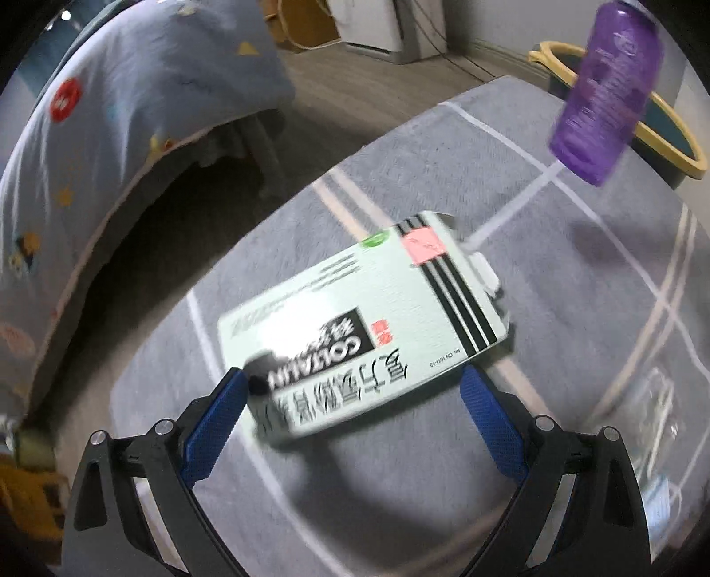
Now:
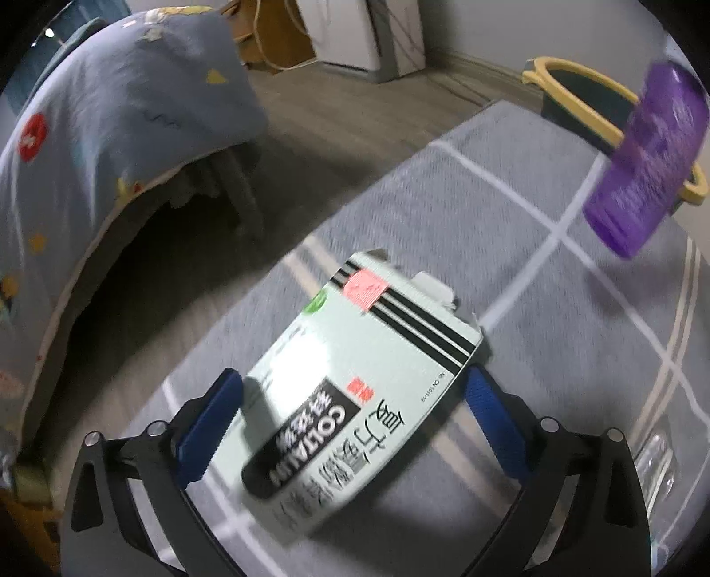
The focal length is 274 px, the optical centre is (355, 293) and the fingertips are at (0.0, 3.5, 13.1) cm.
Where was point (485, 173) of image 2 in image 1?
[486, 127]
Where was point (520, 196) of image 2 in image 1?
[516, 146]
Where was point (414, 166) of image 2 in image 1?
[424, 118]
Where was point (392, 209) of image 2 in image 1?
[404, 148]
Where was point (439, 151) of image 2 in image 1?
[447, 108]
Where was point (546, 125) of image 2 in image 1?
[547, 96]
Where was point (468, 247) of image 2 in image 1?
[467, 178]
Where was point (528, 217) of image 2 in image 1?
[522, 161]
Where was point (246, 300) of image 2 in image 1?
[275, 216]
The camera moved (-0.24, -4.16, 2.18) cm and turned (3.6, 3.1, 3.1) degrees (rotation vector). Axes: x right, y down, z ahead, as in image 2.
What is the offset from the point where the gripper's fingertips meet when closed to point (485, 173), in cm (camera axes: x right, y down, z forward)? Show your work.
Match in image 1: (486, 127)
Lens distortion: too large to triangulate
Estimated depth ≈ 15.4 cm
Right of the camera ≈ 8.6 cm
Down from the camera ≈ -7.9 cm
Offset = (right, down, depth) − fingertips = (8.6, -7.9, 15.4) − (0.0, 3.5, 13.1) = (8.6, -11.4, 2.3) cm
If I closed now, would that point be between the fingertips? no
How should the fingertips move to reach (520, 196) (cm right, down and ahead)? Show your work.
Match in image 1: (516, 146)
Lens distortion: too large to triangulate
Estimated depth ≈ 14.3 cm
Right of the camera ≈ 10.5 cm
Down from the camera ≈ -6.1 cm
Offset = (right, down, depth) − fingertips = (10.5, -6.1, 14.3) − (0.0, 3.5, 13.1) = (10.5, -9.6, 1.2) cm
If I closed now, would that point be between the fingertips? no
